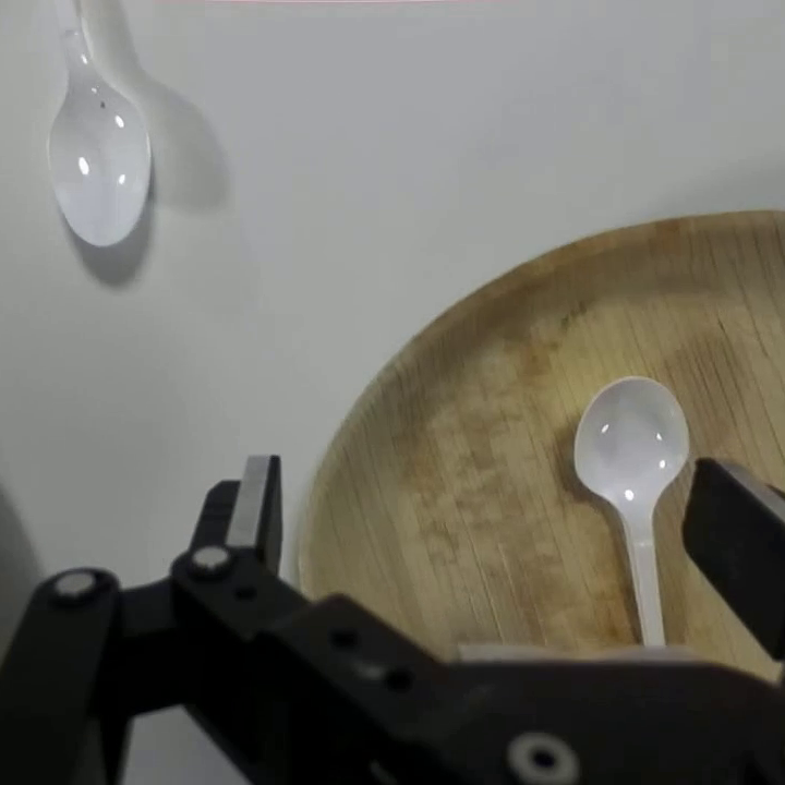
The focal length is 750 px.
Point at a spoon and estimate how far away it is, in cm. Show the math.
Location: (99, 140)
Edge pixels: (53, 123), (144, 123)
Size in pixels = 144 - 53 = 91 px
Real size ≈ 3.2 cm
Distance = focal length · real size / size in pixels = 750 · 3.2 / 91 = 26.4 cm
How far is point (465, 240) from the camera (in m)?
0.257
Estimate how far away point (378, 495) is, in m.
0.280
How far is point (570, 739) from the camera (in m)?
0.073
